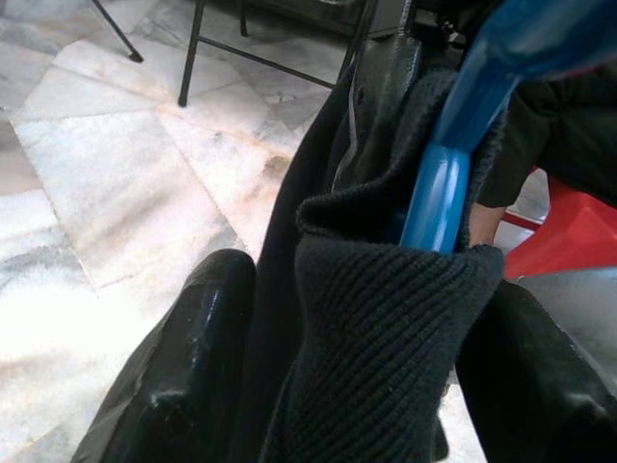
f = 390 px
The range offset of the surface at (220, 156) beyond the surface at (385, 175) is 37.0 inches.
When the surface at (114, 144) and the surface at (577, 349) are compared by camera distance, the farther is the surface at (114, 144).
The straight-line distance between the surface at (220, 156) and the surface at (385, 175) is 39.1 inches.
The z-distance from the camera to the surface at (173, 319) is 2.6 inches.
